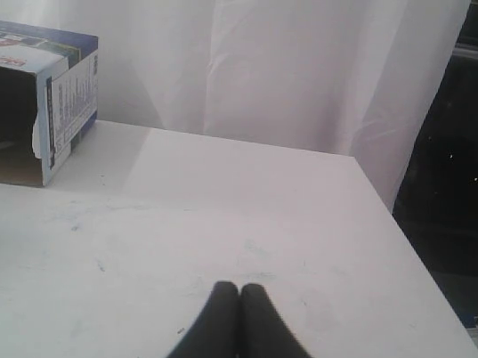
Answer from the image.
To center the box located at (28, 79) on the tool axis, the gripper moves 20.9 cm to the left and 2.5 cm up.
Depth-wise, along the approach, the box lies in front of the fingers by 36.1 cm.
